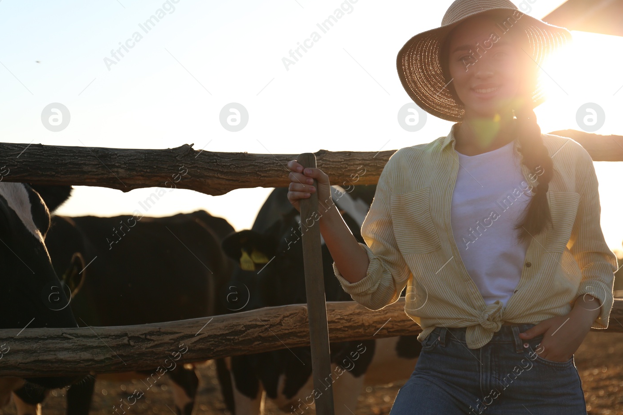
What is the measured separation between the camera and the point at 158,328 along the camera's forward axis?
220 centimetres

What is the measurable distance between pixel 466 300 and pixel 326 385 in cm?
48

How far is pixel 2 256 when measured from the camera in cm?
267

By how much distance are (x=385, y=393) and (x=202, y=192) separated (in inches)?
213

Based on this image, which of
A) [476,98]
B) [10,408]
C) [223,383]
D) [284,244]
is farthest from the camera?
[10,408]

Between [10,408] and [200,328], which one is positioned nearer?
[200,328]

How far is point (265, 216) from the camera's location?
4.25 meters

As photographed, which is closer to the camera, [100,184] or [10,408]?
[100,184]

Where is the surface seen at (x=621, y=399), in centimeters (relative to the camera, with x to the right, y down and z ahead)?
(328, 204, 579)

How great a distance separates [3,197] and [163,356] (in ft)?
4.44

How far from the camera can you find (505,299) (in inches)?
58.2

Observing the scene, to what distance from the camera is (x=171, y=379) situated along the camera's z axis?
4823 mm

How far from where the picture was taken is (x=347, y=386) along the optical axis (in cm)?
357

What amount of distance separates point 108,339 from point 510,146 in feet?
5.25

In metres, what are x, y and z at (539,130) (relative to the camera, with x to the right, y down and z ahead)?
(0.67, -0.23, 1.62)

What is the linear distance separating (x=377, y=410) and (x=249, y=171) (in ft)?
13.7

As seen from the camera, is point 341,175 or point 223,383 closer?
point 341,175

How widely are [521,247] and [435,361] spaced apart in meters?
0.39

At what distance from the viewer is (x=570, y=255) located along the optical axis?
5.26 ft

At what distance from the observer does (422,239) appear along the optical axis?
1606mm

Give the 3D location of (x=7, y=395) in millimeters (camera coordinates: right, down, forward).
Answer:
(-2270, 1408, 4182)

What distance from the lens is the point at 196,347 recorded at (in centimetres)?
221

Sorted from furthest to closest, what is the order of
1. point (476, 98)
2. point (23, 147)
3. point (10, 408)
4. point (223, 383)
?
point (10, 408)
point (223, 383)
point (23, 147)
point (476, 98)
